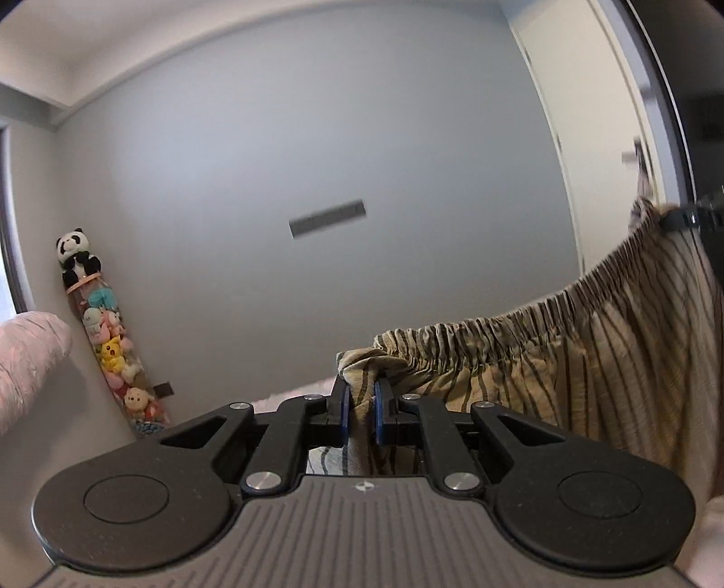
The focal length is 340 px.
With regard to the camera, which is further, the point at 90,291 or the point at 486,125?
the point at 486,125

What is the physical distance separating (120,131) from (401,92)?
177.7 centimetres

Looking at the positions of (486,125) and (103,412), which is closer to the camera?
(103,412)

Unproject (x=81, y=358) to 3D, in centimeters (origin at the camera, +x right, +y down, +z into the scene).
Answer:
(-164.9, 32.6, 143.0)

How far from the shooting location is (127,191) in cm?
161.1

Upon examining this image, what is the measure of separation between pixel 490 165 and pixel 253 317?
1.709 meters

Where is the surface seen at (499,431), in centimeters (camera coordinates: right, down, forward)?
(3.5, 3.4, 7.9)

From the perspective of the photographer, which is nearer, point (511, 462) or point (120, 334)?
point (511, 462)

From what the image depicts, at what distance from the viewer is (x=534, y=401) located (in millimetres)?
170

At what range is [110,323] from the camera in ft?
5.183

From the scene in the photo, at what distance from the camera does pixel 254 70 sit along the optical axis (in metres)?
1.587

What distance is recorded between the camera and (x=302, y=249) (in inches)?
72.81

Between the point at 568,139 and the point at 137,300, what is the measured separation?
297.9cm

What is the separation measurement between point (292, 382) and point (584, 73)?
2.648m

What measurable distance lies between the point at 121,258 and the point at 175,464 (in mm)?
2216

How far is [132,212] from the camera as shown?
1.647m

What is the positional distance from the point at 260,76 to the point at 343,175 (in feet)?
2.686

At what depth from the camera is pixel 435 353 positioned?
174 mm

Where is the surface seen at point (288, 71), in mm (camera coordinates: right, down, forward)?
(-455, -1361, 1624)

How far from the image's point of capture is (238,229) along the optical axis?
1780 millimetres

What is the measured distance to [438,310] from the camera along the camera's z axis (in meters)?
2.012
